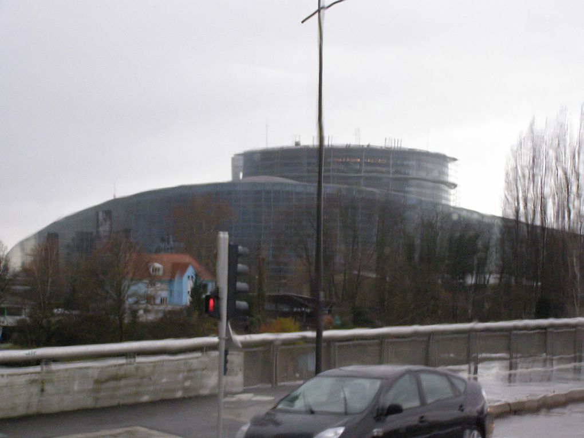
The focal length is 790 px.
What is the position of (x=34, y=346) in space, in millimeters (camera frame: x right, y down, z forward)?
(-14535, 7211, 44562)

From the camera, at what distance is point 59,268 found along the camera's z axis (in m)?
65.3

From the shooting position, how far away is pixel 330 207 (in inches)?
2726

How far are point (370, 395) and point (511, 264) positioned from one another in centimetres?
5542

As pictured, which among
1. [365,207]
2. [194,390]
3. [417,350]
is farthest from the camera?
[365,207]

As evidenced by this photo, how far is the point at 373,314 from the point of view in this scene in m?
54.2

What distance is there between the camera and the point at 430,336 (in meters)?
21.7

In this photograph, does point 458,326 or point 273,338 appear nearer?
point 273,338

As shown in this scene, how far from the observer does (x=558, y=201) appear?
5831cm

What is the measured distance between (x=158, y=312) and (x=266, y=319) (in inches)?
363

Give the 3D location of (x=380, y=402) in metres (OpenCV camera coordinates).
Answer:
(1.03, 2.13, 9.16)

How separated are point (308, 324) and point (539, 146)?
23.2 metres

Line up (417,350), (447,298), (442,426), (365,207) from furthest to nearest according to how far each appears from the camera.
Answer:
1. (365,207)
2. (447,298)
3. (417,350)
4. (442,426)

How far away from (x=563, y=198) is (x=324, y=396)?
52583mm

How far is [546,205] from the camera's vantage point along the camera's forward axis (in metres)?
59.3

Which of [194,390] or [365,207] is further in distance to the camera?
[365,207]

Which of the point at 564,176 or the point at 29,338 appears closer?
the point at 29,338

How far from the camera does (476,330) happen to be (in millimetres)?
23297

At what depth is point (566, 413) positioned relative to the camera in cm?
1536

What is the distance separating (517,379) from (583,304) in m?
39.6

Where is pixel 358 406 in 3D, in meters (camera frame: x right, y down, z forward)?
(0.77, 2.17, 9.12)

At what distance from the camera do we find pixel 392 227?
2625 inches

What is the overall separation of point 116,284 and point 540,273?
31455 millimetres
